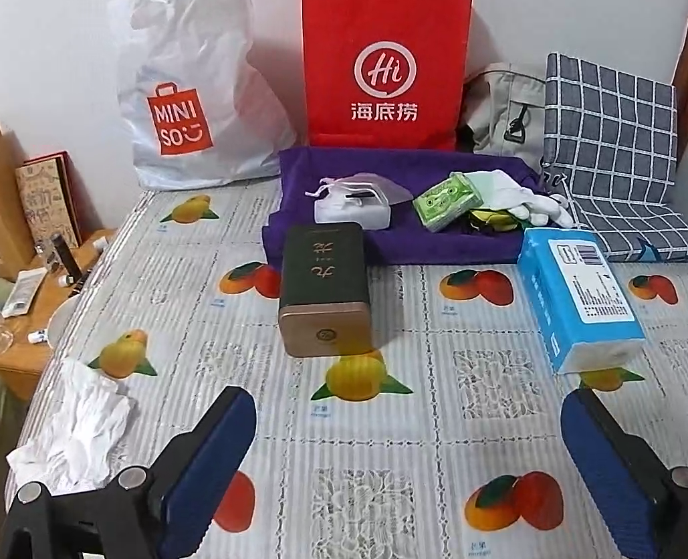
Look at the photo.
Input: Determine whether the white pouch seen at [352, 210] is located at a distance greater than 30 cm from the camera.
Output: Yes
Input: Identify whichever of the white plastic bag seen at [195, 83] and the grey bag seen at [503, 109] lies farther from the camera.
Output: The grey bag
Input: What is the distance between the camera and the blue checked cushion seen at [616, 150], in cm?
Output: 49.9 cm
Input: What's the z-distance of the purple cloth seen at [342, 163] from the camera, in cm?
Output: 58.1 cm
Input: Which lies at the greater depth: the green packet seen at [449, 203] or the fruit-print table seen at [416, 417]?
Output: The green packet
